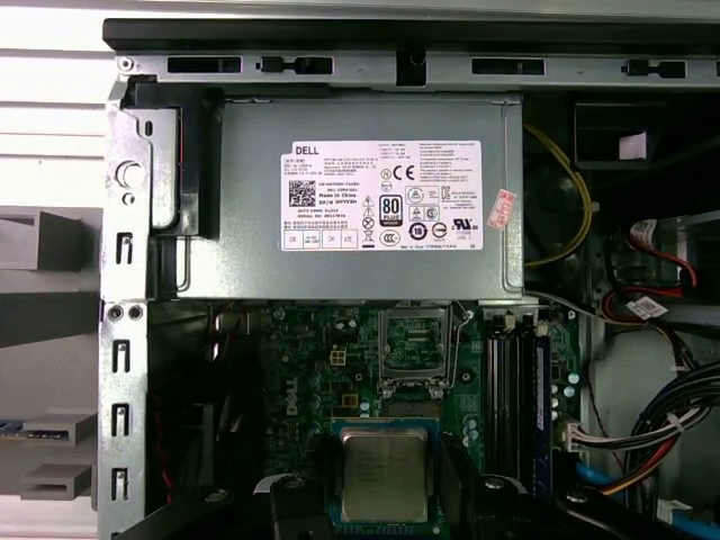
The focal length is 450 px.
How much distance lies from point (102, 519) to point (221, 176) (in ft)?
0.423

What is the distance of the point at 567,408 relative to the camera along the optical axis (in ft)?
1.010

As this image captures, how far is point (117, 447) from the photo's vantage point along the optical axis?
153mm

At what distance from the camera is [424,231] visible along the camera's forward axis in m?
0.171

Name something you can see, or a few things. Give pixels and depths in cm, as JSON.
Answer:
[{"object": "cpu", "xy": [385, 474], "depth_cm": 15.1}, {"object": "grey power supply", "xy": [360, 197], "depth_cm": 17.1}]

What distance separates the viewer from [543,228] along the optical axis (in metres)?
0.324

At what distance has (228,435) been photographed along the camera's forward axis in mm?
211

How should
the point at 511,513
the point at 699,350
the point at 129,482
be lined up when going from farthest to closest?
the point at 699,350
the point at 129,482
the point at 511,513

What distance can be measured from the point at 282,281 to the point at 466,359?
0.184m

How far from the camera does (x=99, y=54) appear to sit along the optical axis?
0.332 metres

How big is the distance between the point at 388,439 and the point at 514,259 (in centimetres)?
8.2

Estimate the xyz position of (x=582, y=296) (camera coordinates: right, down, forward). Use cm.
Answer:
(16.1, 1.5, 32.1)

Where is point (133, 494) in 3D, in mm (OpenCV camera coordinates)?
(-79, 76, 153)

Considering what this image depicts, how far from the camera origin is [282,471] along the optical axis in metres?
0.308

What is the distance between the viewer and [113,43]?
158 mm

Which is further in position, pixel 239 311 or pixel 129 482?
pixel 239 311

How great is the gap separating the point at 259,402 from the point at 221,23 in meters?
0.192

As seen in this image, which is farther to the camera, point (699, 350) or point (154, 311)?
point (699, 350)
